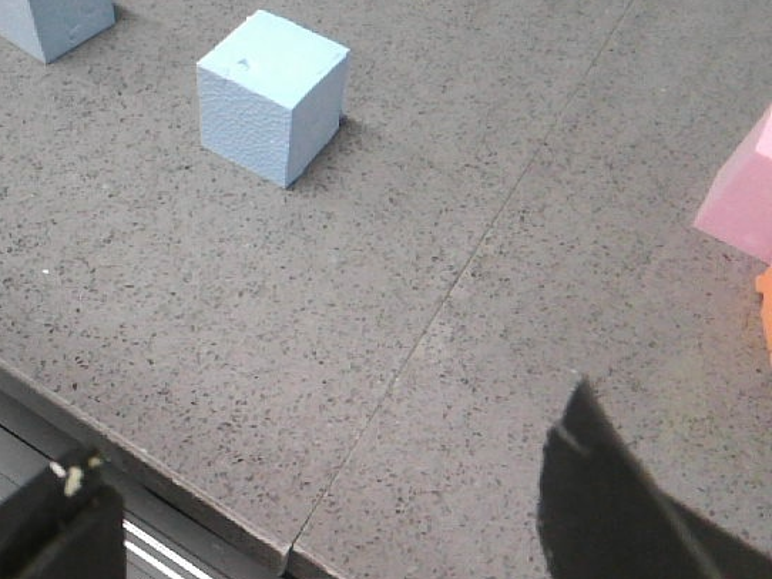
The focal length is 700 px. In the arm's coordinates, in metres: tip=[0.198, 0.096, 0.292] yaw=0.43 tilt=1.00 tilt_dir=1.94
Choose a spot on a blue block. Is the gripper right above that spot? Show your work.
Blue block: pixel (269, 82)
Going straight down, the gripper lands: below the image
Offset right in the image ≈ -0.015 m
Offset up in the image ≈ 0.263 m
Image right, in the arm's axes = (cos(yaw), sin(yaw)) = (cos(0.43), sin(0.43)) = (0.909, 0.417)
Image up, in the arm's axes = (-sin(yaw), cos(yaw)) = (-0.417, 0.909)
Move = offset right × image right + offset up × image up = -0.015 × (0.909, 0.417) + 0.263 × (-0.417, 0.909) = (-0.123, 0.233) m
Goal = tip + move = (0.198, 0.096) + (-0.123, 0.233) = (0.075, 0.329) m
Distance to move = √((-0.123)² + 0.233²) = 0.263 m
Lined up (within 0.02 m)? 0.263 ≥ 0.02, so no
